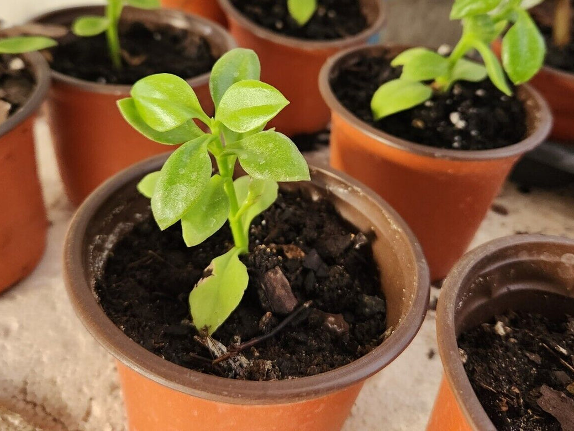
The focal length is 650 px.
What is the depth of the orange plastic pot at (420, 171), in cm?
28.1
